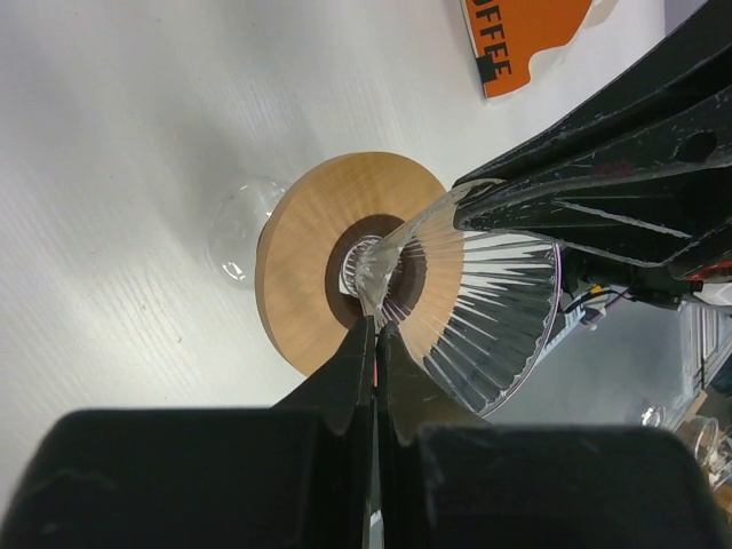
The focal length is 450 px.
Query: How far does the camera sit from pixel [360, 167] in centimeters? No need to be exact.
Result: 20
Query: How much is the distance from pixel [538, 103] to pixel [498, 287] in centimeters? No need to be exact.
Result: 35
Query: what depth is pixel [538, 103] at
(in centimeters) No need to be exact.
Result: 49
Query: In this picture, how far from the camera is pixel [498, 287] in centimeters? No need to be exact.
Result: 22
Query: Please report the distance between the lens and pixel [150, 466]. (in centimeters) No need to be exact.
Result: 3
